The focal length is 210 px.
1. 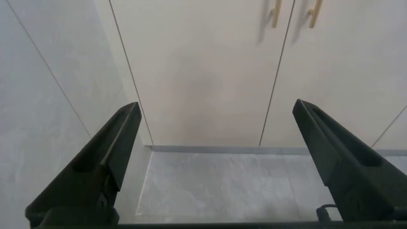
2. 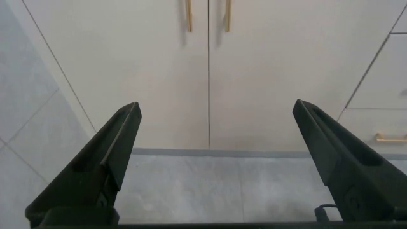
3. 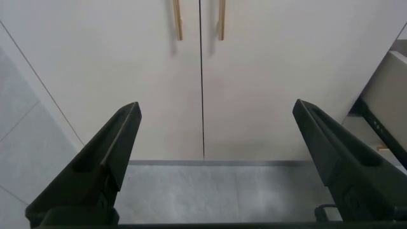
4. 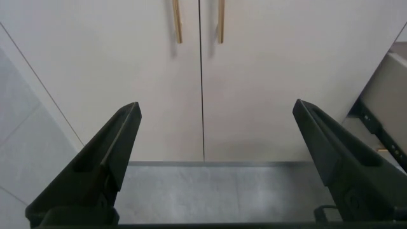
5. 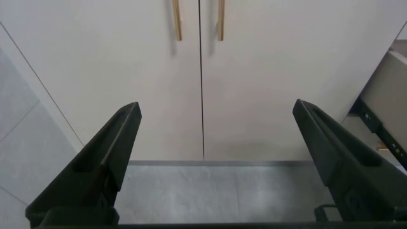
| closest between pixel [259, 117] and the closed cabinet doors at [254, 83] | the closed cabinet doors at [254, 83] |
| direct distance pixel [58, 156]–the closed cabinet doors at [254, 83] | 21.5 inches |
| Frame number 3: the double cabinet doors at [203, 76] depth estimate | 16.7 inches |
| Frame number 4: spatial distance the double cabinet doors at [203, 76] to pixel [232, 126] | 6.5 inches |
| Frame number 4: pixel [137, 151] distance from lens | 23.6 inches |
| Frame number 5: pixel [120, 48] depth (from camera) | 15.0 inches |
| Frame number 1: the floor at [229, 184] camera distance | 28.0 inches |
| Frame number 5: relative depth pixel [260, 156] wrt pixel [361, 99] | 4.6 inches |
